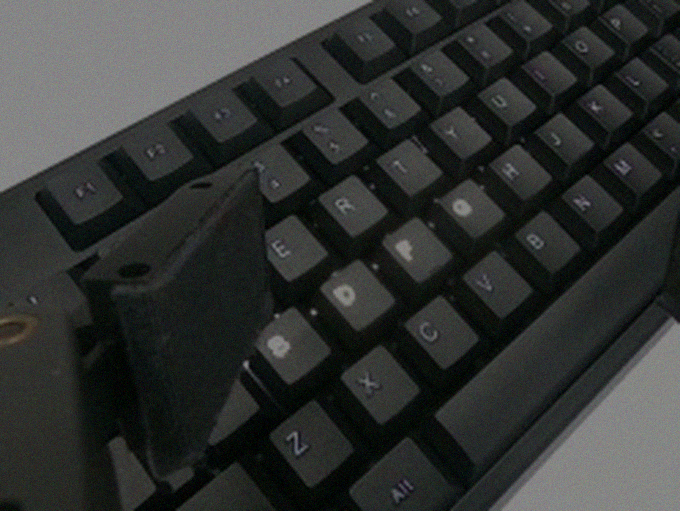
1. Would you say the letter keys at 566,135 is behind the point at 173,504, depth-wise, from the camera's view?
Yep.
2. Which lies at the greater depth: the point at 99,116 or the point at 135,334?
The point at 99,116 is further.
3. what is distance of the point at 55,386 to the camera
Depth: 69 mm.
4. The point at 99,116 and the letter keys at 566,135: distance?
~134 mm
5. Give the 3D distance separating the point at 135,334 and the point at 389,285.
Approximately 74 mm.
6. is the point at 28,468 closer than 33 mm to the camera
Nope.
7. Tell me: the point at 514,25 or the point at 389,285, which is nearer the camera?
Closer: the point at 389,285
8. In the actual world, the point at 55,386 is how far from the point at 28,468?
Best guess: 12 mm.
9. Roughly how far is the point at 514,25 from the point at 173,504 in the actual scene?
It comes to 158 mm.
